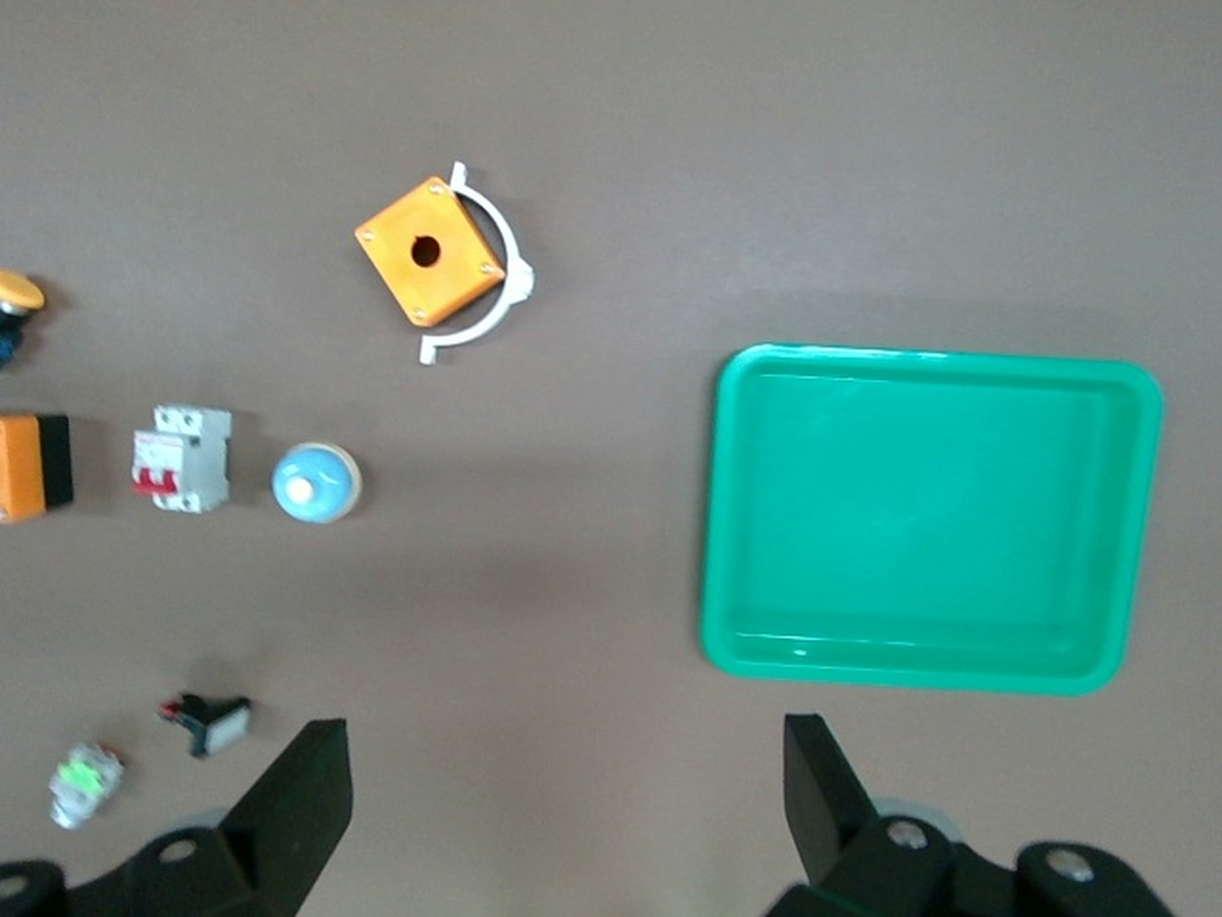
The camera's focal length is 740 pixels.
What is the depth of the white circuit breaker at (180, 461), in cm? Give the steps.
True size ≈ 7.9 cm
Edges: (179, 510), (182, 405)
Size in pixels = √((182 − 179)² + (510 − 405)²) = 105 px
Distance from the camera = focal length × true size / size in pixels = 740 × 7.9 / 105 = 55.7 cm
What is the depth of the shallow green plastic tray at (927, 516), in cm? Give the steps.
True size ≈ 32.7 cm
Edges: (709, 507), (1142, 530)
Size in pixels = √((1142 − 709)² + (530 − 507)²) = 434 px
Distance from the camera = focal length × true size / size in pixels = 740 × 32.7 / 434 = 55.8 cm
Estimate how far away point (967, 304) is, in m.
0.562
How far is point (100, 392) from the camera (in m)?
0.594
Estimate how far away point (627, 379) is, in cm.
57.9
